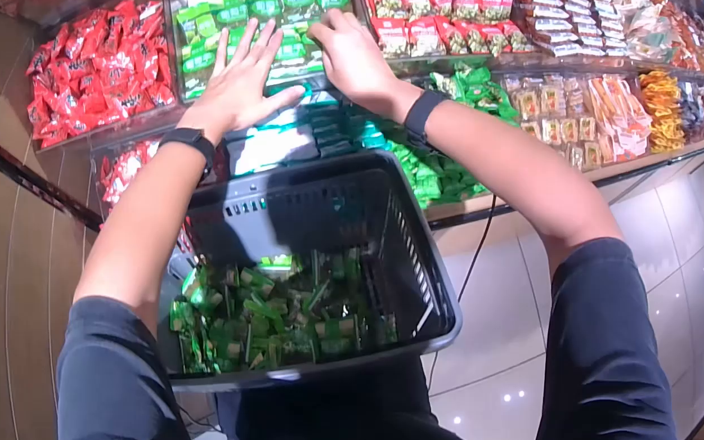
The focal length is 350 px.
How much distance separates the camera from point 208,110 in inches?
14.30

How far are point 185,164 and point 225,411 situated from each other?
489mm

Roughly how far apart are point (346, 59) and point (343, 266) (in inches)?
16.16

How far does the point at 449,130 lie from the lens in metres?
0.328

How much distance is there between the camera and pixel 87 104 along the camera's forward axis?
1.298 ft

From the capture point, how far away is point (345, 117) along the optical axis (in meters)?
0.591

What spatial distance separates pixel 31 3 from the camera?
297mm

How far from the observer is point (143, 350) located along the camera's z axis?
20.4 cm

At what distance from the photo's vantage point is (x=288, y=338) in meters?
0.575

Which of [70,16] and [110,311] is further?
[70,16]

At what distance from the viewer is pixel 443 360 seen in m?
1.106

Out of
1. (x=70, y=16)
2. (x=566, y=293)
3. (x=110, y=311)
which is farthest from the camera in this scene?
(x=70, y=16)

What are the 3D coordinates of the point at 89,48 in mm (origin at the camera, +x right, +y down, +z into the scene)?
(-417, -286, 394)

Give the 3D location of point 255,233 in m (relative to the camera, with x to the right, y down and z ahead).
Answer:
(-0.176, 0.026, 0.621)

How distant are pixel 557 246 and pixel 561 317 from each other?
6.0cm

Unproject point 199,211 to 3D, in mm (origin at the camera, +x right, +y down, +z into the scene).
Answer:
(-269, -14, 572)

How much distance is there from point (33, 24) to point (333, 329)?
804mm

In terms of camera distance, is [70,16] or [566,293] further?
[70,16]

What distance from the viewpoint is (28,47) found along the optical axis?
0.352 meters

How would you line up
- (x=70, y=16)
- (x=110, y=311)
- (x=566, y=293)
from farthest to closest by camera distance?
(x=70, y=16), (x=566, y=293), (x=110, y=311)

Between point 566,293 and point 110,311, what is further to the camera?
point 566,293

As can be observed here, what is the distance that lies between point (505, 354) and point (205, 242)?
40.89 inches

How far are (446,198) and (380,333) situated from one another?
281 mm
